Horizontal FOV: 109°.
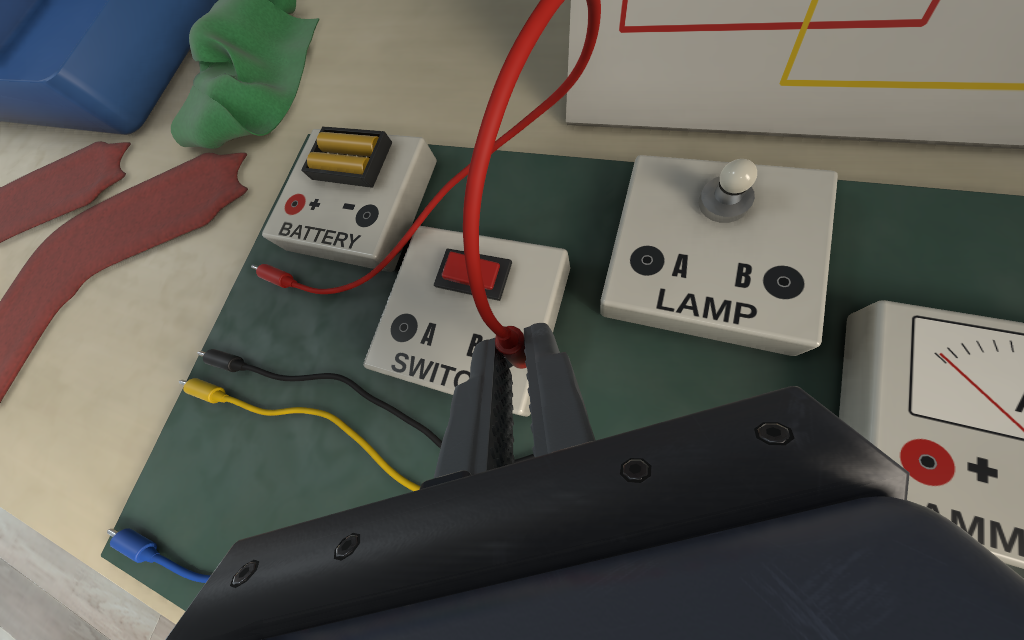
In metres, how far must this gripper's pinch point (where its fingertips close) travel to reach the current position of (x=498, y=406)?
0.044

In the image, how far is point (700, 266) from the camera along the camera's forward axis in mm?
196

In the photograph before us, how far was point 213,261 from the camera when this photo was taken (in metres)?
0.326

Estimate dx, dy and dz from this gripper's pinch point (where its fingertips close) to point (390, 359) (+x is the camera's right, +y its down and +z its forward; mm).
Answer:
(-75, 10, 65)

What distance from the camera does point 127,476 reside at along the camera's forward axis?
0.280 metres

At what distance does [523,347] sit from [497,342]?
0.034 feet

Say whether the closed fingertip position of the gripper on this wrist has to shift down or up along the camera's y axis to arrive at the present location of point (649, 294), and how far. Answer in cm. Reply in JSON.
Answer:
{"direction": "up", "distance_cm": 2.7}

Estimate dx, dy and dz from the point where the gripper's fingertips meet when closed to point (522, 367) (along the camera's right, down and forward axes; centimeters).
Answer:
(0.2, 0.8, 0.7)

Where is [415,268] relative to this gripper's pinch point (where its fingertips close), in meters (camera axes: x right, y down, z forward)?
(-0.064, -0.047, 0.080)

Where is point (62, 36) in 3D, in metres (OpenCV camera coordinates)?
(-0.631, -0.398, 0.515)

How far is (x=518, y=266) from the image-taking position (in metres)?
0.220

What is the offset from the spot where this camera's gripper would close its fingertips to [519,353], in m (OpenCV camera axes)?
(0.001, 0.000, -0.011)

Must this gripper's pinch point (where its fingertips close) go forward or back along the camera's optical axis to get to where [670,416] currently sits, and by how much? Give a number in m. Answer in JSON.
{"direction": "forward", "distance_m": 0.046}

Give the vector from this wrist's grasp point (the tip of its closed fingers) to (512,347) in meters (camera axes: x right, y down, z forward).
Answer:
(-0.002, -0.003, -0.014)

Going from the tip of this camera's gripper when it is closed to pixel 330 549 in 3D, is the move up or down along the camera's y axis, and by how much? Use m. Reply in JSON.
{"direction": "down", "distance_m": 0.026}

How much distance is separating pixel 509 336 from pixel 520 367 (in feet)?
0.105

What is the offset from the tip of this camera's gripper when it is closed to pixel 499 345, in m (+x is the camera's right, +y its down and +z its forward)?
(-0.007, -0.004, -0.012)

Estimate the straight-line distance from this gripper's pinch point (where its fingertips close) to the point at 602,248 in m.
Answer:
0.118

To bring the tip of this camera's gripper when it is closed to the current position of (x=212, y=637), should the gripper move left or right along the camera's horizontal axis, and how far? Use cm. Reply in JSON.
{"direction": "left", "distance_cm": 4.8}
